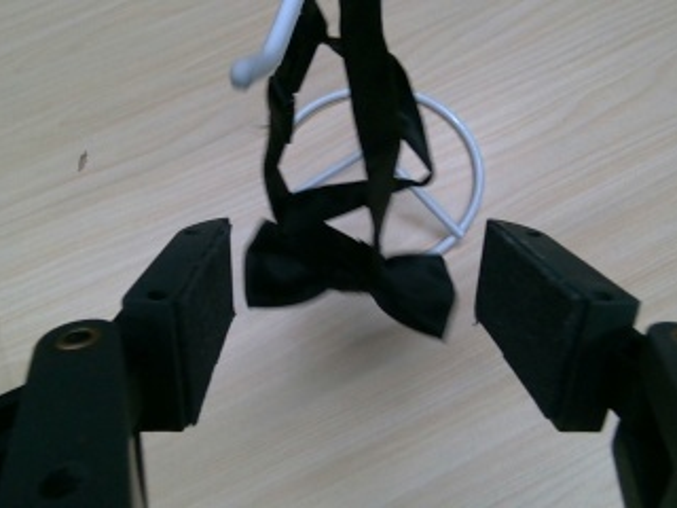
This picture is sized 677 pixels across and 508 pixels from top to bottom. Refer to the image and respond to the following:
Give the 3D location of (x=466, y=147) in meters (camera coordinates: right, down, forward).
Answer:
(0.084, -0.071, 0.306)

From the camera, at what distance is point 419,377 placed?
0.254 m

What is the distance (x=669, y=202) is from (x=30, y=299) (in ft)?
1.315

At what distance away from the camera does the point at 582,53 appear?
330 millimetres

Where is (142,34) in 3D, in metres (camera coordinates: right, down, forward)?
(-0.155, -0.174, 0.358)

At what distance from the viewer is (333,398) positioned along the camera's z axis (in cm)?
25.1

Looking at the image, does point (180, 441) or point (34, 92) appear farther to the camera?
point (34, 92)

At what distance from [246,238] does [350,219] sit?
0.218 ft

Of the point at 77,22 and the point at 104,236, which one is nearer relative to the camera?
the point at 104,236

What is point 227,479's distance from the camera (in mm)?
238

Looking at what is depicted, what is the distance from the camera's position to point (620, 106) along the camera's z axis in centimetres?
31.3

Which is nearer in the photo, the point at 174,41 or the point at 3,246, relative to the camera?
the point at 3,246

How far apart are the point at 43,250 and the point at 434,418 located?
264 millimetres

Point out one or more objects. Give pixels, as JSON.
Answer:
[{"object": "strap", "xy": [375, 104]}, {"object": "bow tie", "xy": [350, 280]}]

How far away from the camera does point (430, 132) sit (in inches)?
12.25

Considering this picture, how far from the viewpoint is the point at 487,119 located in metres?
0.314

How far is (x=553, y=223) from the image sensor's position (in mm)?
284

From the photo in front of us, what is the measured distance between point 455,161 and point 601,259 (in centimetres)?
10.5
